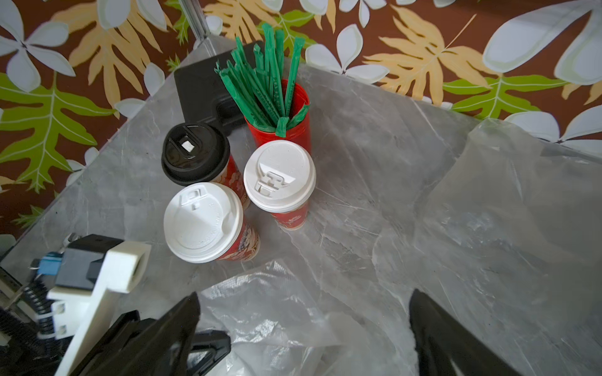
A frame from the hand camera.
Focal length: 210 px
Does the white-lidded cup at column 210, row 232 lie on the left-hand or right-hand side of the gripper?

Left

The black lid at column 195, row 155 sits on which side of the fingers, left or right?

Left

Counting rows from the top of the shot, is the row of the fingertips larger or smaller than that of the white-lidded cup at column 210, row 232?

Larger

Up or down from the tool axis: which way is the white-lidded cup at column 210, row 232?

Down

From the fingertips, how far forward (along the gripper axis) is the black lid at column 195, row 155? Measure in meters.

Approximately 0.189 meters

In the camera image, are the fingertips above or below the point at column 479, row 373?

Above

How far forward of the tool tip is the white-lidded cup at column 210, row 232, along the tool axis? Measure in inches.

Approximately 4.7 inches

